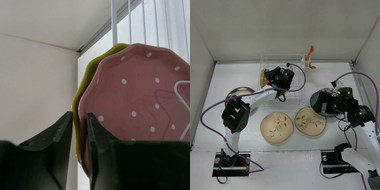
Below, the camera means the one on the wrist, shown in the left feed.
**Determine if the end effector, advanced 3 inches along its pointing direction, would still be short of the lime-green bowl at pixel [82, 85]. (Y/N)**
N

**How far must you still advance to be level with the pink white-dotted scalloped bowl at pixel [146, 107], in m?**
0.023 meters

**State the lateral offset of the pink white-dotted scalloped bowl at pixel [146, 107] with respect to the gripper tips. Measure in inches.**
3.0 inches to the right

